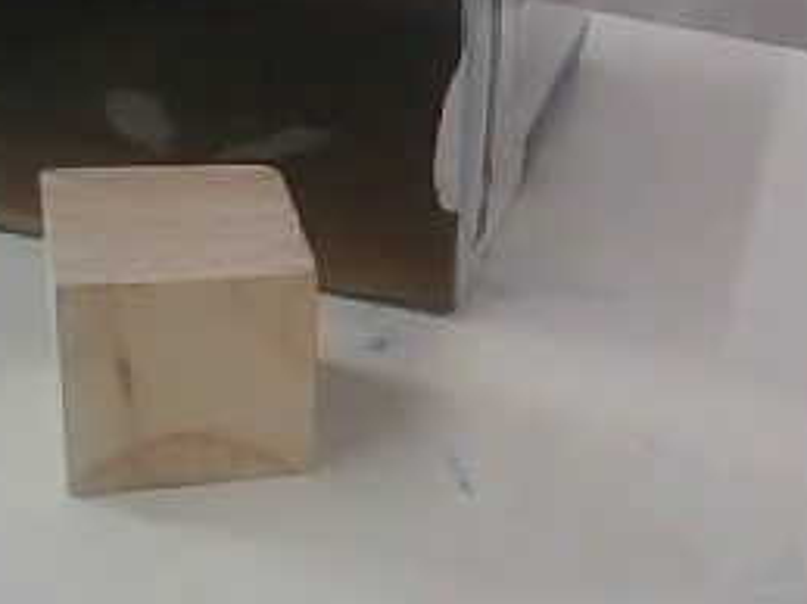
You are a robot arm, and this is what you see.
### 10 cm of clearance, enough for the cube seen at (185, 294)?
Yep

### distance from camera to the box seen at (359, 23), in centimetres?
64.5 cm

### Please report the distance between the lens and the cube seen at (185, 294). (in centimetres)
36.1 cm

